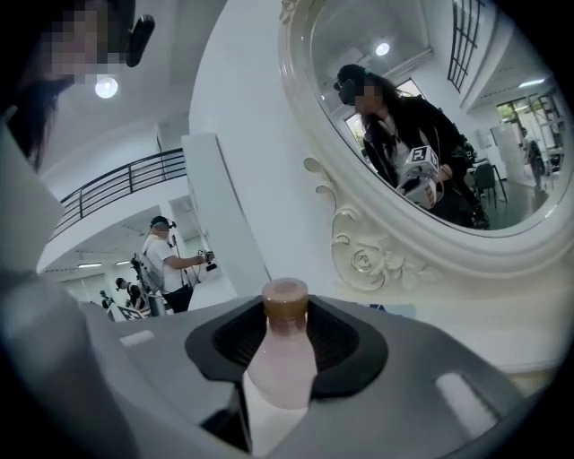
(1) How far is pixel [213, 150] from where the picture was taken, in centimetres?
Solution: About 81.1 centimetres.
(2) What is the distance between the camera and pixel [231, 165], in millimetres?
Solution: About 766 millimetres.
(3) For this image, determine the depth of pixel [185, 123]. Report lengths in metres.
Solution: About 2.850 metres.
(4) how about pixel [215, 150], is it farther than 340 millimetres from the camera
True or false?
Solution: True.
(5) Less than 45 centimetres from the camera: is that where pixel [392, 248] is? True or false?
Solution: True.
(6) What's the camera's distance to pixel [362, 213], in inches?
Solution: About 8.2 inches.
